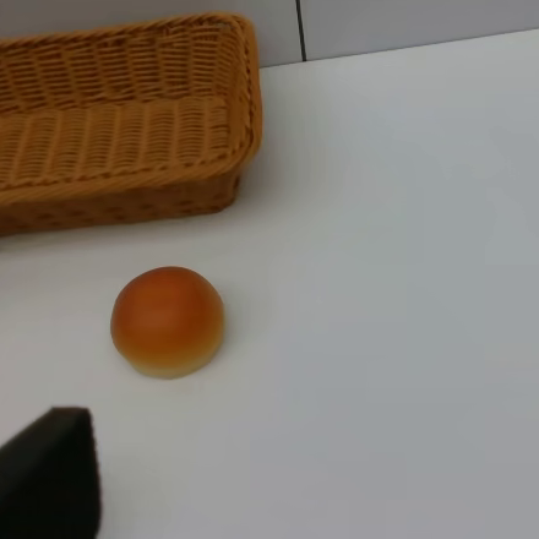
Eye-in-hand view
If you cut the photo in half but wanted to keep the peach-like fruit located at [167, 320], which half would you keep, left or right? Format: JSON
=> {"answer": "left"}
Which side of the frame should the arm head for if it wants to avoid the peach-like fruit located at [167, 320]: left or right? Format: JSON
=> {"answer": "right"}
